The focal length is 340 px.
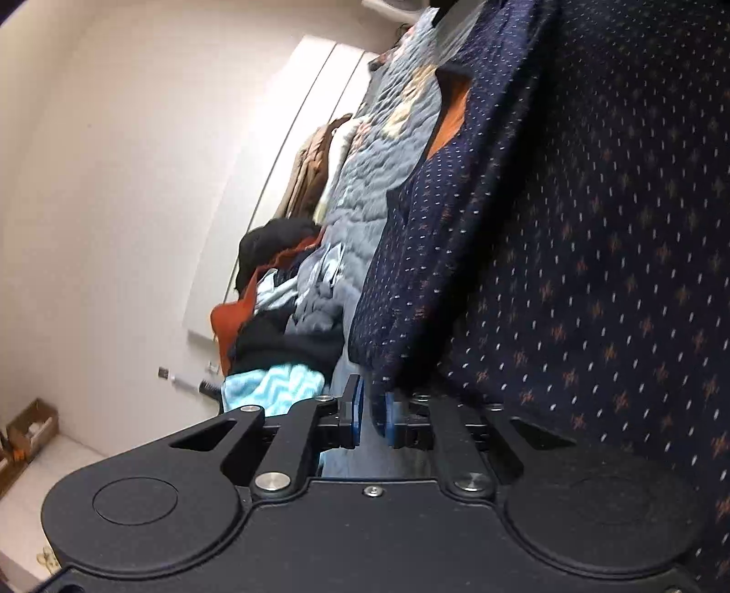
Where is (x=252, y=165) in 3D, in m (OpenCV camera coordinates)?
(-0.586, -0.651, 1.476)

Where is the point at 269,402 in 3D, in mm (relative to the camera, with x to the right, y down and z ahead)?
(-110, 106, 338)

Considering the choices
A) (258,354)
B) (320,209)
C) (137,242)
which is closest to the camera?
(258,354)

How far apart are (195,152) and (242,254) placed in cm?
67.5

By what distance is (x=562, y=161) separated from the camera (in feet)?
0.473

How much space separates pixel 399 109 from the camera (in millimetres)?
685

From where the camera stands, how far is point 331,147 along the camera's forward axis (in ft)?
4.258

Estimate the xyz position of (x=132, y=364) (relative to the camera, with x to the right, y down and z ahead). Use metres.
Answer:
(-1.358, 0.354, 1.550)

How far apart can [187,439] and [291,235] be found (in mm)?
1138

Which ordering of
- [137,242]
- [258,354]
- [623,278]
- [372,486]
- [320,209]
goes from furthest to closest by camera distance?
1. [137,242]
2. [320,209]
3. [258,354]
4. [623,278]
5. [372,486]

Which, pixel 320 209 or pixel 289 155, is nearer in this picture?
pixel 320 209

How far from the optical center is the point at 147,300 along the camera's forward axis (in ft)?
4.958

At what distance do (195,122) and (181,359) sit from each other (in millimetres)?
1255

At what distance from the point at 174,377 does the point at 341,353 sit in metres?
1.636

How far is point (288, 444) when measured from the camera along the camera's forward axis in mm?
74

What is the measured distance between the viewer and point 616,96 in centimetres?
10.8

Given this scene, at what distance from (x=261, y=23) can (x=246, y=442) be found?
7.035ft

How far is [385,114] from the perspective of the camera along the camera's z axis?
0.864 meters

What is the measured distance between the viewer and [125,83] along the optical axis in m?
1.260

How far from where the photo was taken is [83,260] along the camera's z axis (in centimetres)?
138.3

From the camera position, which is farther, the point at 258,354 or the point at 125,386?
the point at 125,386

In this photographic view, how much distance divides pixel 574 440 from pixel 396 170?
0.491 m

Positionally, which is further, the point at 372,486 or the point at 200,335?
the point at 200,335
